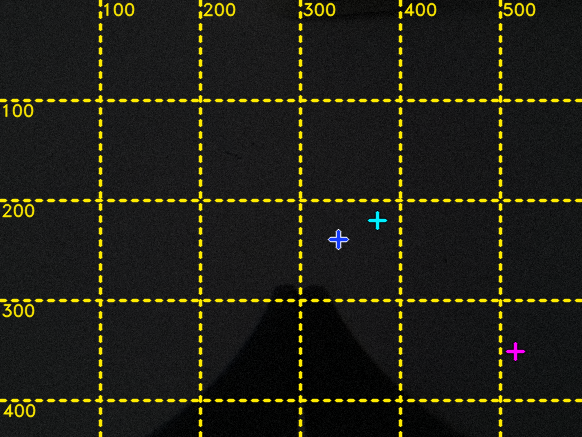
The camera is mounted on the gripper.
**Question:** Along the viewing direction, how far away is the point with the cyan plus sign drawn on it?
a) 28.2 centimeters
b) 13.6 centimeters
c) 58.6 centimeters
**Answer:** a

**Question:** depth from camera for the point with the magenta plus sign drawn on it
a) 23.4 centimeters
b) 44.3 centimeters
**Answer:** a

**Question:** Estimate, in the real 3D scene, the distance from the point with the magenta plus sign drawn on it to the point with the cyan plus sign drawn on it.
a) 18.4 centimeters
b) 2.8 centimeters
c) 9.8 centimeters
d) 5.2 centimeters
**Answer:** c

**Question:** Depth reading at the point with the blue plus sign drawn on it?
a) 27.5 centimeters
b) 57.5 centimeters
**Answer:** a

